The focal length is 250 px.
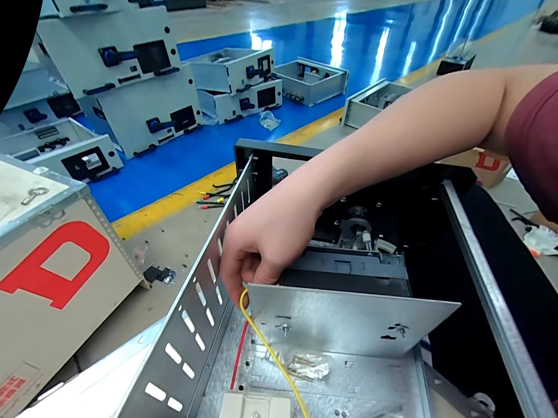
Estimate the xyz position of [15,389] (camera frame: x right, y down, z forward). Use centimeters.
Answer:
(-58.0, 39.9, 55.6)

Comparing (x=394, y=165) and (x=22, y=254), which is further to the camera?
(x=22, y=254)

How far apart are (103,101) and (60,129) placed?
0.466 metres

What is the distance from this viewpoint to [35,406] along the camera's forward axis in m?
0.278

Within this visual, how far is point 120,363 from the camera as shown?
310mm

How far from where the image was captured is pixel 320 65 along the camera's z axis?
229.9 cm

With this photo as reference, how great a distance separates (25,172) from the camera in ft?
1.935

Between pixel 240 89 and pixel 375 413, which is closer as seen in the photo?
pixel 375 413

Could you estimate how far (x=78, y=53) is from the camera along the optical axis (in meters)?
1.130

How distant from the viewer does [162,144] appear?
162.4cm

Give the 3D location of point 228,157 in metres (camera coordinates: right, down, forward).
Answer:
(-0.403, -0.413, 2.015)

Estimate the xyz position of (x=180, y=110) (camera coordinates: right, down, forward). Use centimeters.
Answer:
(-64.6, -65.2, 166.0)

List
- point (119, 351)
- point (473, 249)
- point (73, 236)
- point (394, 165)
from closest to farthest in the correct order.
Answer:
point (473, 249) < point (394, 165) < point (119, 351) < point (73, 236)

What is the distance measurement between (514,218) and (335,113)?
131.7 centimetres

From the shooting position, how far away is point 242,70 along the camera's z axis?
1770 millimetres

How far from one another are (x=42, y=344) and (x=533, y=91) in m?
0.968

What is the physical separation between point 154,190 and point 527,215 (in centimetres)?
197.1

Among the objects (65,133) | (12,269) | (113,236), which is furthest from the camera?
(65,133)

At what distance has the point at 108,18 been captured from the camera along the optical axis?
113.6cm

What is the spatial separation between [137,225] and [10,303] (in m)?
0.618

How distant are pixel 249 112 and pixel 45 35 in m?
1.117

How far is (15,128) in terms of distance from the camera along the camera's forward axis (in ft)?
5.451

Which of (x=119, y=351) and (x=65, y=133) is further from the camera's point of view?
(x=65, y=133)
